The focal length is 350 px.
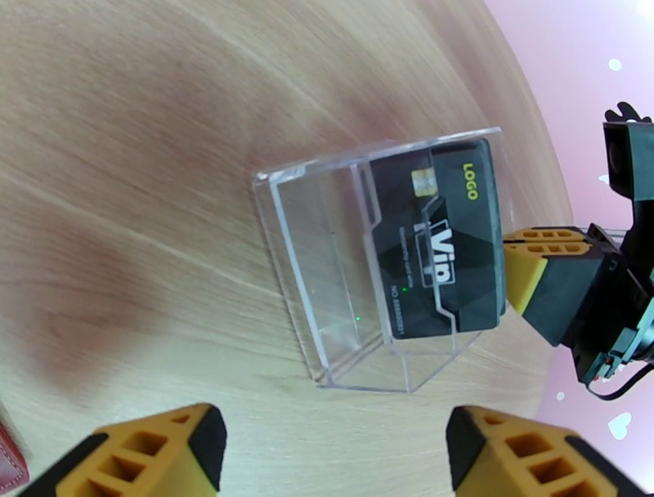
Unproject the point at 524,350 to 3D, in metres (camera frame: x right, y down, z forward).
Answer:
(0.283, 0.137, 0.429)

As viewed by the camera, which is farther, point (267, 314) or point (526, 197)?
point (526, 197)

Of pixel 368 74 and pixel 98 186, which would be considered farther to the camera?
pixel 368 74

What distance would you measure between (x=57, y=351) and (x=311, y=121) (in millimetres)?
148

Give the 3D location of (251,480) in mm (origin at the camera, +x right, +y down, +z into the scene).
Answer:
(-41, 114, 143)

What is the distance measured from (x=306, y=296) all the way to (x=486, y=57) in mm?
324

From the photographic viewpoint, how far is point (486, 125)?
288 millimetres

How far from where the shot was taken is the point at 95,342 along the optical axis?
9.7 cm

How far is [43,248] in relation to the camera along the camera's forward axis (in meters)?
0.083

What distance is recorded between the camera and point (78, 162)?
3.51 inches

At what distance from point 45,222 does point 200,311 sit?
0.071m

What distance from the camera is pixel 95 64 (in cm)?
8.6

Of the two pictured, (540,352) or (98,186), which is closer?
(98,186)

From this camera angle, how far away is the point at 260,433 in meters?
0.146

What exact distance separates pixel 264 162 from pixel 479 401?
0.334 metres

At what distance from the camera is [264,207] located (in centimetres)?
14.2

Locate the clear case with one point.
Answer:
(328,270)

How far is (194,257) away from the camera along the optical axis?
0.404 feet
